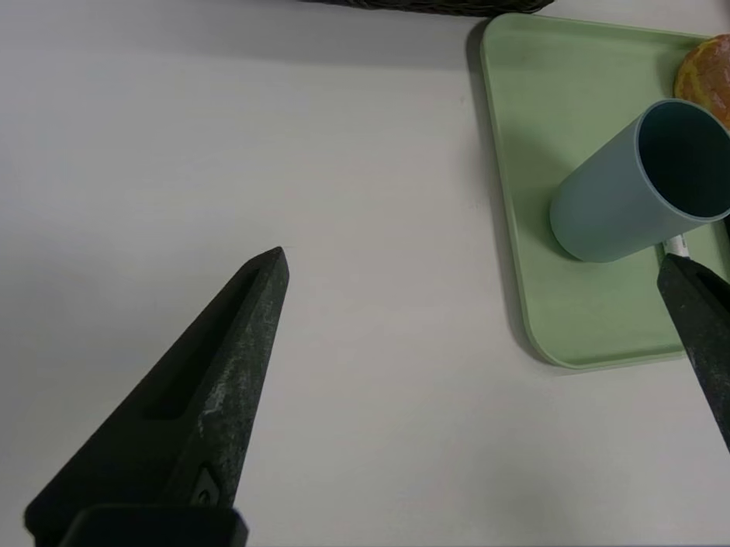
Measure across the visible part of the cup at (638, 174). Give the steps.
Actual span: about 6.7 cm
Edge pixels: (621, 131), (665, 241)
Apparent span = sqrt((665 - 621)^2 + (241 - 131)^2) = 118 px
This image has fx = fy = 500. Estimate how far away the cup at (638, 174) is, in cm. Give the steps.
Distance from the camera = focal length * actual span / apparent span = 500 * 6.7 / 118 = 28.4 cm
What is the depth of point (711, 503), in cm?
33.9
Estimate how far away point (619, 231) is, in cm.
29.5
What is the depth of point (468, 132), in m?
0.356
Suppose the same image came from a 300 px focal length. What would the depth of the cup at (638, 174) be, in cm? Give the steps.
Distance from the camera = focal length * actual span / apparent span = 300 * 6.7 / 118 = 17.0 cm
